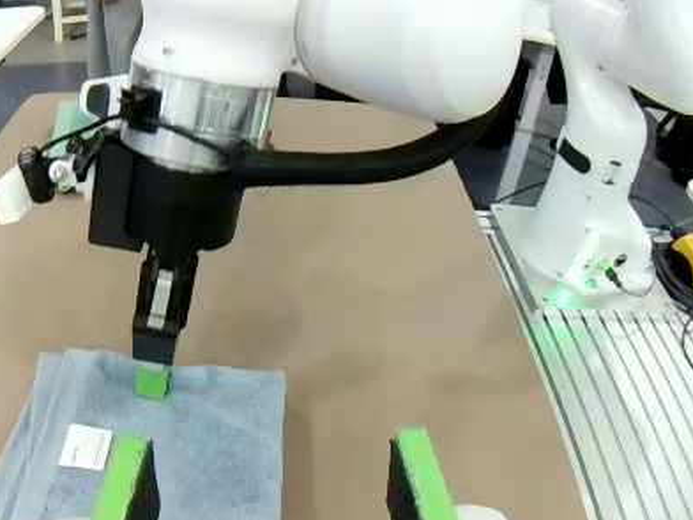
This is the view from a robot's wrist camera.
What's the depth of pixel (630, 420) in this frame?
=> The distance between the lens and pixel (630, 420) is 697 mm.
Compare the depth of pixel (27, 271) and pixel (612, 27). Which is farther?
=> Looking at pixel (27, 271) and pixel (612, 27), the one further back is pixel (612, 27).
In this photo, does pixel (570, 38) lie less than 2000 mm from the point the shot was taken from? Write 1 for yes and 0 for no.
=> 1
distance from camera to pixel (494, 221)?
=> In camera coordinates, pixel (494, 221) has a depth of 984 mm.
What is the depth value of pixel (612, 9)?
=> The distance from the camera to pixel (612, 9) comes out to 683 mm.
How far away from the viewer does pixel (647, 260) sit?
=> Pixel (647, 260) has a depth from the camera of 876 mm.
Taking depth into account, what's the distance between pixel (27, 271) and pixel (630, 420)?
=> The straight-line distance between pixel (27, 271) and pixel (630, 420) is 678 mm.
